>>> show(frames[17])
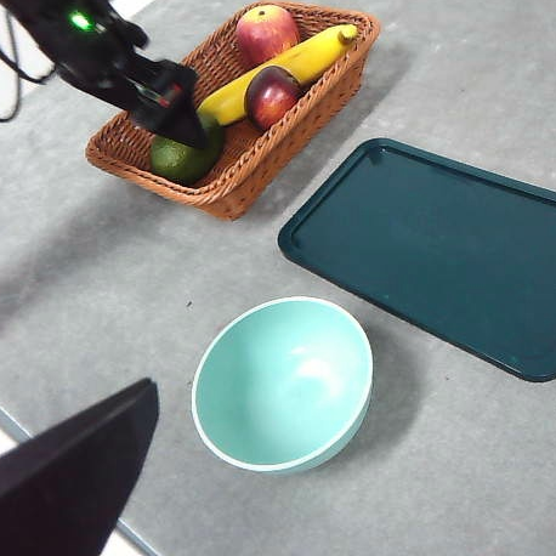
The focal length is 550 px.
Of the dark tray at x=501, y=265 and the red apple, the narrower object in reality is the red apple.
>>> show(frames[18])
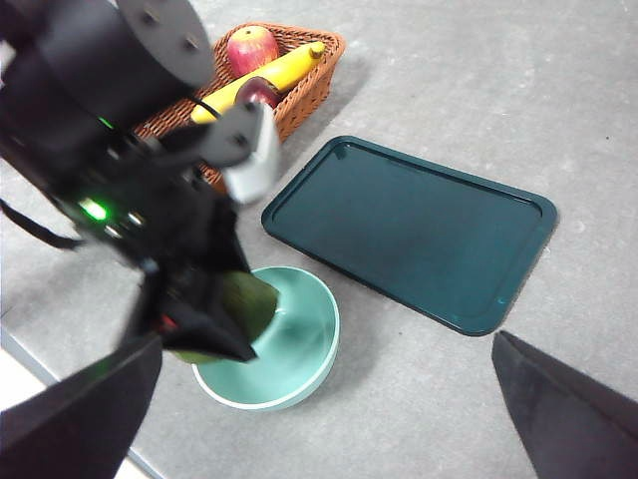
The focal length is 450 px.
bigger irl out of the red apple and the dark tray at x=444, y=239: the dark tray
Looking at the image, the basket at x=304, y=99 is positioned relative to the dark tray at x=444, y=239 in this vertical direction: up.
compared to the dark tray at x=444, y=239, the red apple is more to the left in this shot.
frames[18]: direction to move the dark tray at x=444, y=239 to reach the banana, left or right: left
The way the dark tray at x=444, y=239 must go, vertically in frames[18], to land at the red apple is up.
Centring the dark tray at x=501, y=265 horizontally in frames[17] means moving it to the left.
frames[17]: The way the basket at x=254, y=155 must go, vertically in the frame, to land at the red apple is up.
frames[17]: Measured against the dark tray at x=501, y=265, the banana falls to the left in the image.
